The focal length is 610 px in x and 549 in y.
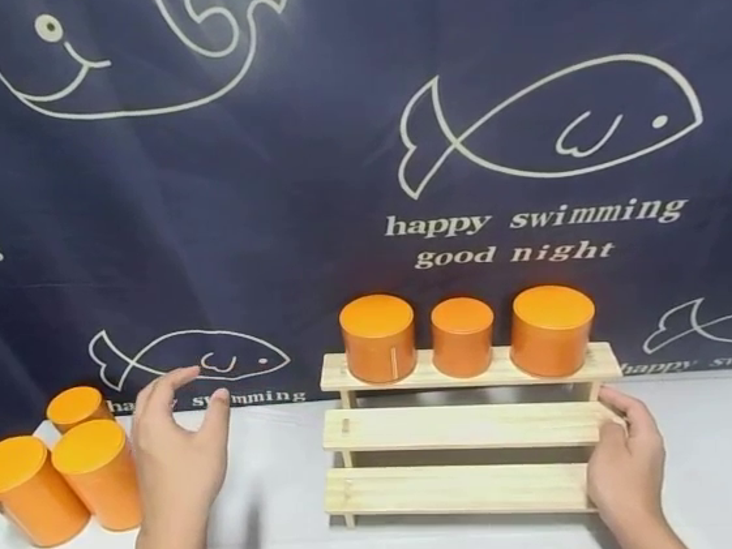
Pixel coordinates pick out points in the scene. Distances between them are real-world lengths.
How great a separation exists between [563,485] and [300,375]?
31.4 centimetres

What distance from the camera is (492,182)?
52.5 cm

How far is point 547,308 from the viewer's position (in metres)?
0.591

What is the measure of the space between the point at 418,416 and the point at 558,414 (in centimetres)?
14.0

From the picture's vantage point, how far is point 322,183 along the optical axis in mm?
522

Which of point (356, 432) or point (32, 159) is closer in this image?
point (32, 159)

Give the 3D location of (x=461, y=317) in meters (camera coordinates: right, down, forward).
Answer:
(0.093, 0.048, 0.603)

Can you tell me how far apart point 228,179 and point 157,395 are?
0.688 ft

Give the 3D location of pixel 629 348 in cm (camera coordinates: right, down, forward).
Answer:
(30.0, 9.5, 71.5)

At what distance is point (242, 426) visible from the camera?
746 millimetres

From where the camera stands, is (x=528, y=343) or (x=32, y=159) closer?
(x=32, y=159)

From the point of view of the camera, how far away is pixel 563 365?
611 mm

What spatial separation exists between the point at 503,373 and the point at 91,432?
423 mm

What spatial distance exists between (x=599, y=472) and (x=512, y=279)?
0.212 metres

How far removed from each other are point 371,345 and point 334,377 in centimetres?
7.1

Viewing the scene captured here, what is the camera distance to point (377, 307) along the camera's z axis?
1.985 feet

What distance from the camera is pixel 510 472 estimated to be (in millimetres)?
608

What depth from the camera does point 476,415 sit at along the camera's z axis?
2.083 ft

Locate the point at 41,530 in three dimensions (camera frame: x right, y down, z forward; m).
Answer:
(-0.337, 0.296, 0.601)

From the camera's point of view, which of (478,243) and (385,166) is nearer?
(385,166)

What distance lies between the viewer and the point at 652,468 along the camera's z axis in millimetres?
530
